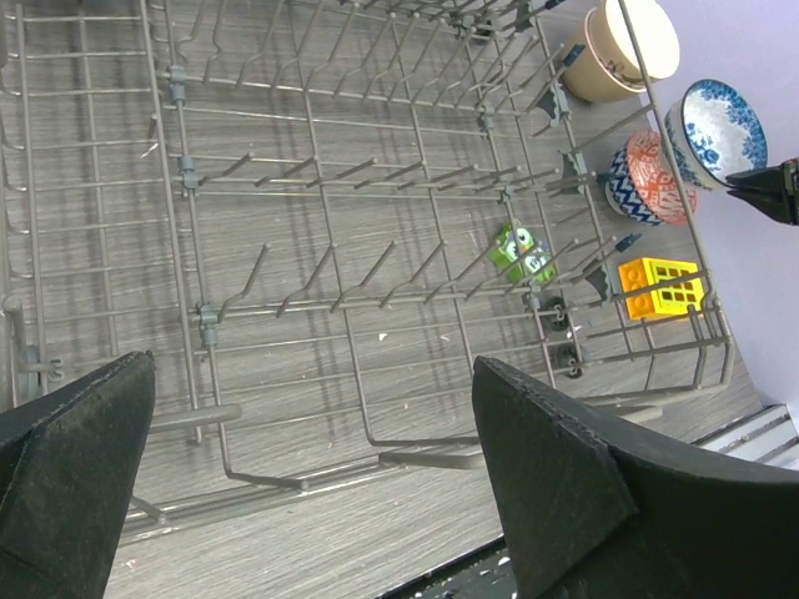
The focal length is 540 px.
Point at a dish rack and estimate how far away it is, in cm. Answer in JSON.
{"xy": [260, 162], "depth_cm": 45.7}
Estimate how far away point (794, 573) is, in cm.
5.3
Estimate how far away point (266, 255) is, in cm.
42.7
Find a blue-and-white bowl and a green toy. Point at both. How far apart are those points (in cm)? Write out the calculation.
Blue-and-white bowl: pixel (712, 124), depth: about 54.5 cm
Green toy: pixel (506, 252), depth: about 53.1 cm
Gap across the image: about 25.5 cm
Depth gap = 54.5 - 53.1 = 1.4 cm
Total distance = sqrt(gap across the image^2 + depth gap^2) = sqrt(25.5^2 + 1.4^2) = 25.5 cm
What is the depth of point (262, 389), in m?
0.407
